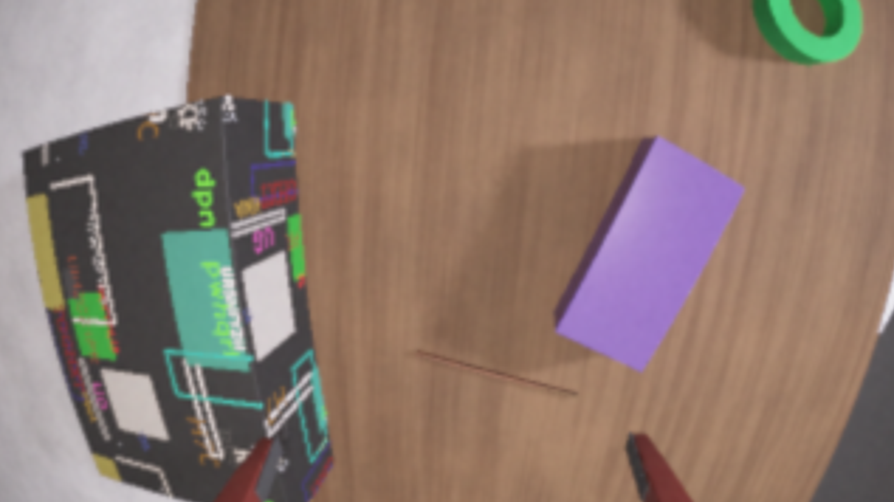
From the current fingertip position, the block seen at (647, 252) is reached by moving 3.1 inches right, 1.1 inches up and 2.9 inches forward.
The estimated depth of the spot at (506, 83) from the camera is 8.0 inches.
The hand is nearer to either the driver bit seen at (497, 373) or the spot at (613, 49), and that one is the driver bit seen at (497, 373).
